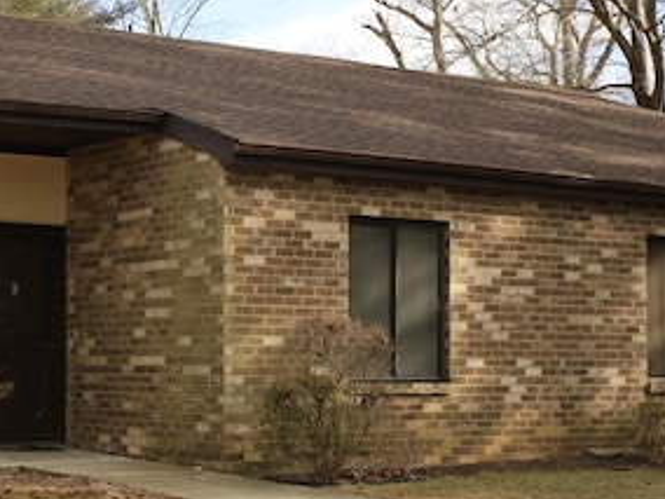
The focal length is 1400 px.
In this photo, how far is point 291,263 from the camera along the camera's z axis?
43.2 ft

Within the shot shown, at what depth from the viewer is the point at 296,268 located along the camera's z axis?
13199 mm

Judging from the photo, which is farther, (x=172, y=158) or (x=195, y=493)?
(x=172, y=158)

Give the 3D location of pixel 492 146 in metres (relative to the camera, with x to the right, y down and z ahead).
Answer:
(1.76, -1.14, 15.86)

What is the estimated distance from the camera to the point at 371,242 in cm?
1398

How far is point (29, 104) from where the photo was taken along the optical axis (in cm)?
1269

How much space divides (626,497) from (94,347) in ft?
18.5

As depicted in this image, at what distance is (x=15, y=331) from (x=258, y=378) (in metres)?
3.53

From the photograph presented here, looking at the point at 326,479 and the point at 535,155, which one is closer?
the point at 326,479

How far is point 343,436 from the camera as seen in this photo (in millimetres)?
12742

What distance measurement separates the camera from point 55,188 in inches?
602

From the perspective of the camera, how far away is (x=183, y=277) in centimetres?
1329

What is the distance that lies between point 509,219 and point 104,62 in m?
4.90

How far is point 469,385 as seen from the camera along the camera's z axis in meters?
14.5

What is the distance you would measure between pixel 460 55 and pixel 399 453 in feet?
82.2

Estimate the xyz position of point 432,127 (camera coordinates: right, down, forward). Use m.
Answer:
(1.12, -1.38, 16.23)

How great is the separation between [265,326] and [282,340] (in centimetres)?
22

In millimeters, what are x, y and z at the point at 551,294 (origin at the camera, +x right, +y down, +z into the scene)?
(2318, 480, 15234)

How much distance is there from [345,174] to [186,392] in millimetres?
2593

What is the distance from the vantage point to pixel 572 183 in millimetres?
15203
